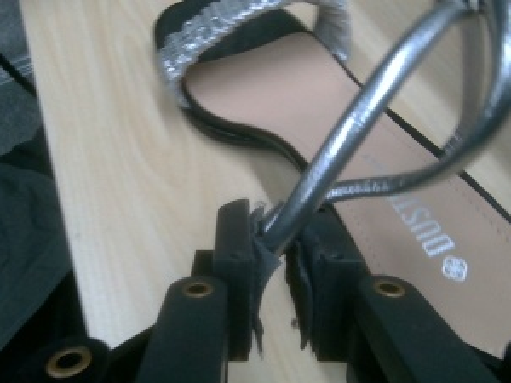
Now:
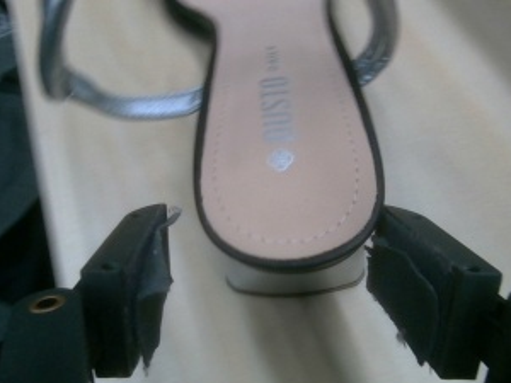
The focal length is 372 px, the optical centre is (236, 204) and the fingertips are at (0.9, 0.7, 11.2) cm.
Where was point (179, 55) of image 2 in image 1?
[211, 159]
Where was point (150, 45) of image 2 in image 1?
[181, 147]
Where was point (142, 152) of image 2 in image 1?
[173, 248]
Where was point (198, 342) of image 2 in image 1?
out of view
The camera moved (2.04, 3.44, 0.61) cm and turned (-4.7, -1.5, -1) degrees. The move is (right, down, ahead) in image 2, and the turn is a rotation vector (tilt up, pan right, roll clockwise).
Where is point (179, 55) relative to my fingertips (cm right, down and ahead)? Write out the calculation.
Same point in image 1: (211, 159)
Lens distortion: small
With the camera's turn undone = (211, 159) rotated by (4.7, 1.5, 1) degrees = (222, 127)
Disparity in y = 127 − 55 = 72 px
Pixels from centre = 127 − 204 = -77 px
Depth = (focal length × move down − pixels from centre × move ahead) / disparity = (372 × 3.44 − (-77) × 0.61) / 72 = (1279.68 − (-46.97)) / 72 = 1326.65 / 72 = 18.4 cm
Right of the camera = (x − centre x) × depth / focal length = (179 − 236) × 18.4 / 372 = -2.8 cm
Down from the camera = (y − centre y) × depth / focal length = (55 − 204) × 18.4 / 372 = -7.4 cm
Offset = (right, down, depth) − fingertips = (-2.8, -7.4, 18.4) − (0.9, 0.7, 11.2) = (-3.7, -8.1, 7.2) cm
Between the fingers? no
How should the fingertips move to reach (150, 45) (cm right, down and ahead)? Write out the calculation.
Same point in image 1: (181, 147)
Lens distortion: small
With the camera's turn undone = (181, 147) rotated by (4.7, 1.5, 1) degrees = (191, 115)
Disparity in y = 115 − 45 = 70 px
Pixels from centre = 115 − 204 = -89 px
Depth = (focal length × move down − pixels from centre × move ahead) / disparity = (372 × 3.44 − (-89) × 0.61) / 70 = (1279.68 − (-54.29)) / 70 = 1333.97 / 70 = 19.1 cm
Right of the camera = (x − centre x) × depth / focal length = (150 − 236) × 19.1 / 372 = -4.4 cm
Down from the camera = (y − centre y) × depth / focal length = (45 − 204) × 19.1 / 372 = -8.2 cm
Offset = (right, down, depth) − fingertips = (-4.4, -8.2, 19.1) − (0.9, 0.7, 11.2) = (-5.3, -8.9, 7.9) cm
Between the fingers? no
